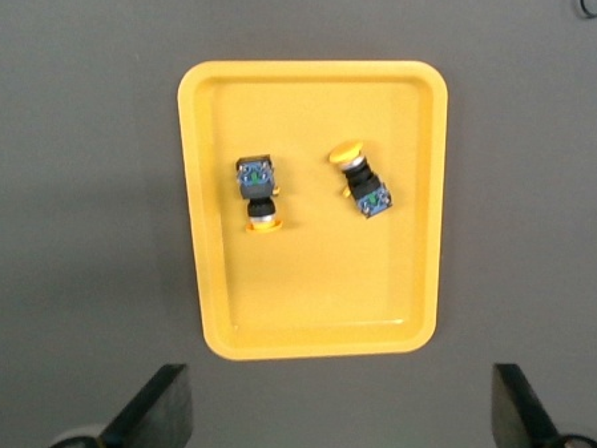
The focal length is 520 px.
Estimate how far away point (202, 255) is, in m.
0.549
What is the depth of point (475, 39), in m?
0.529
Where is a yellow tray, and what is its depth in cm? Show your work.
Pixel: (339, 282)
Endpoints: (190, 210), (440, 210)
Size in the image = 440 - 190 = 250 px
Real size ~ 26.4 cm
Depth = focal length * real size / size in the image = 520 * 26.4 / 250 = 54.9 cm
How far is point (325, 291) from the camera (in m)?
0.604
